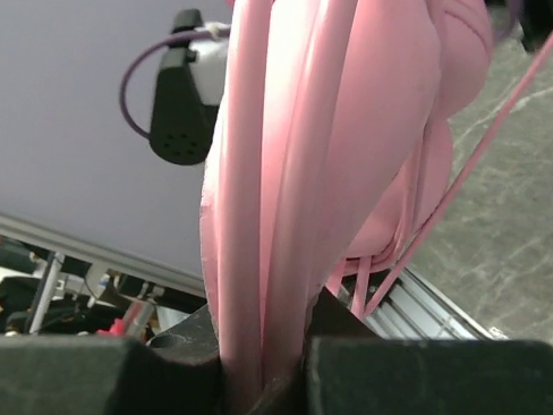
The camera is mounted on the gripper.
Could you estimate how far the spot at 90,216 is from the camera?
835 mm
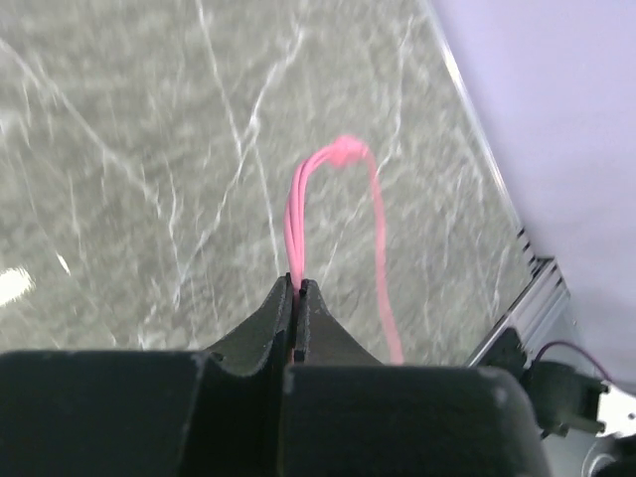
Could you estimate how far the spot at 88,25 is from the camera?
352 mm
